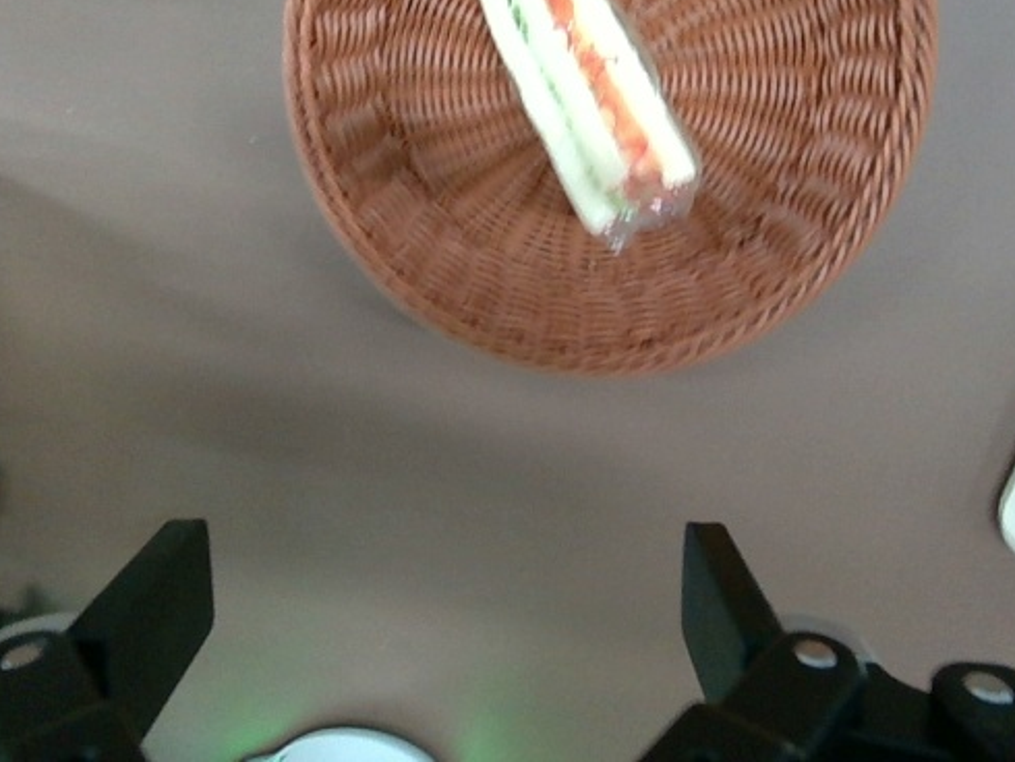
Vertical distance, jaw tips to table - 11.5 inches.
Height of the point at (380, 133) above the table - 0.8 inches.
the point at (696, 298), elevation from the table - 1.4 inches.
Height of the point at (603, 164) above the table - 4.8 inches.
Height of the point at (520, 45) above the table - 2.9 inches.
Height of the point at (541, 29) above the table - 3.0 inches.
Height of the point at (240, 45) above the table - 0.0 inches.
